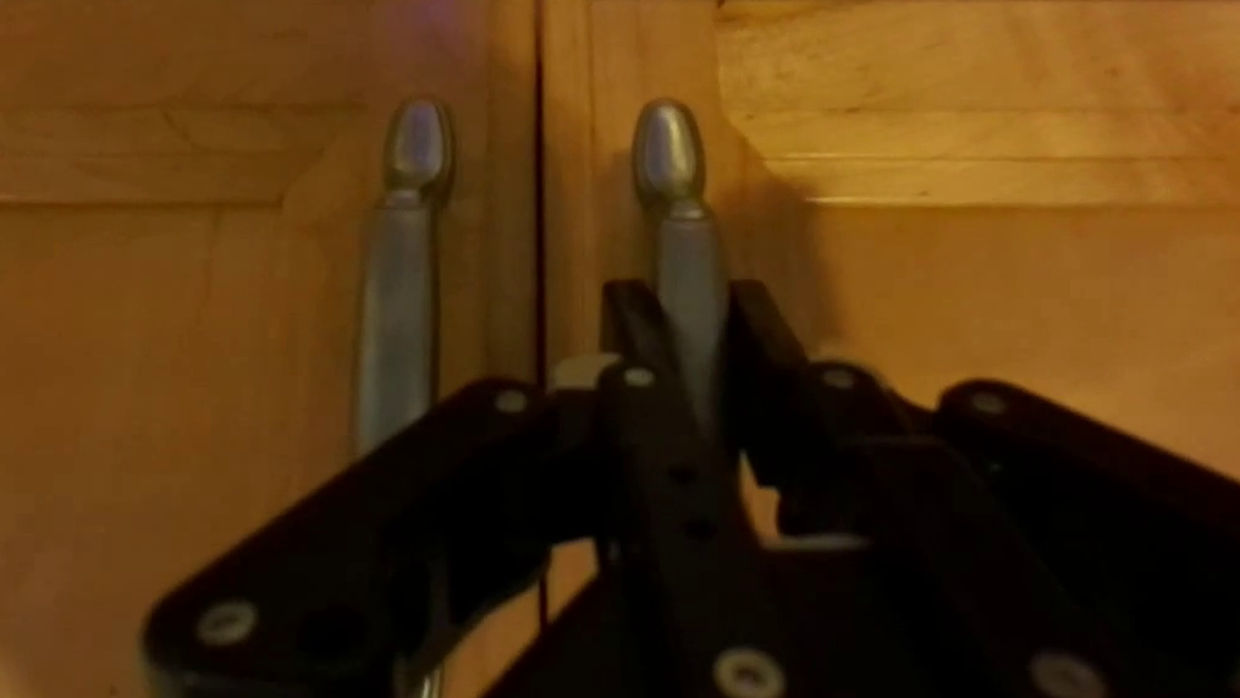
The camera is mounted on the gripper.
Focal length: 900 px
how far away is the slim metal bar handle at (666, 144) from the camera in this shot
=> 7.1 inches
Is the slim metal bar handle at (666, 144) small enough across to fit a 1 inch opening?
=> yes
